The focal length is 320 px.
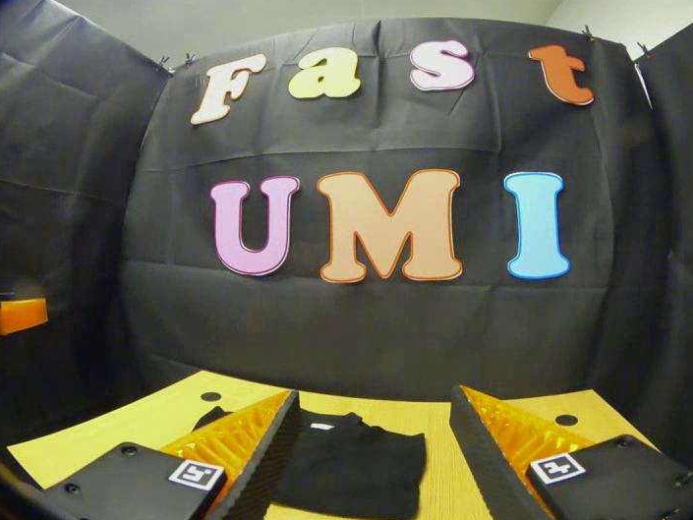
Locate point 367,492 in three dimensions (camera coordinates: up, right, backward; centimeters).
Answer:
(-40.4, 2.4, -37.3)

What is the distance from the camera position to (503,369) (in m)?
0.695

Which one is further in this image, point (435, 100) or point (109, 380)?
point (109, 380)

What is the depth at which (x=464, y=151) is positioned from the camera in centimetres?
75.5

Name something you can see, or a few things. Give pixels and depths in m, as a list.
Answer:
- garment (353, 472): 0.434 m

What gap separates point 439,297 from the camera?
2.473 feet

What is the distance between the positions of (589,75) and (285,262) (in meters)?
1.204

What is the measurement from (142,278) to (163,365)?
36.3 centimetres

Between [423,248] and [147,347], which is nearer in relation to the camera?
[423,248]

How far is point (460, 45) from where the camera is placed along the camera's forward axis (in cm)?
78.2

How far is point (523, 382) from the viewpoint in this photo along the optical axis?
2.217 feet

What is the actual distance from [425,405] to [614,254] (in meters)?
0.677

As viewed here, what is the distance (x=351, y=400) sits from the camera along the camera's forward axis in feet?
2.516

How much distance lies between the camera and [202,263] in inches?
37.21

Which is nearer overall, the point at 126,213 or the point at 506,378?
the point at 506,378

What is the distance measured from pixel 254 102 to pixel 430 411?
117.6cm

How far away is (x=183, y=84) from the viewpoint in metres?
0.988

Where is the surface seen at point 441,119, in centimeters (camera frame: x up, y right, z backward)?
(43.9, 25.2, -78.2)
